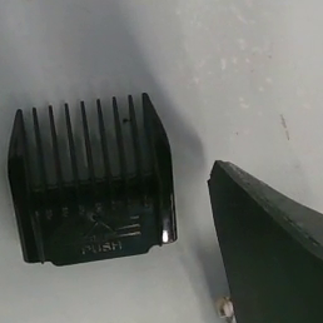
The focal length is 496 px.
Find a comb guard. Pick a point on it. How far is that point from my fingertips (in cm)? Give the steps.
Where the fingertips would meet: at (91, 168), depth ~ 14.9 cm
Comb guard: at (90, 197), depth ~ 15.3 cm
Forward = object depth - fingertip depth = 15.3 - 14.9 = 0.4 cm
Right of the fingertips ~ 0.0 cm
Down from the fingertips ~ 0.9 cm
Distance = sqrt(forward**2 + right**2 + down**2) = sqrt(0.4**2 + 0.0**2 + 0.9**2) = 1.0 cm
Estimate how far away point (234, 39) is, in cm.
15.1
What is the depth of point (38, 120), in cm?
15.3
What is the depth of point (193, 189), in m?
0.16
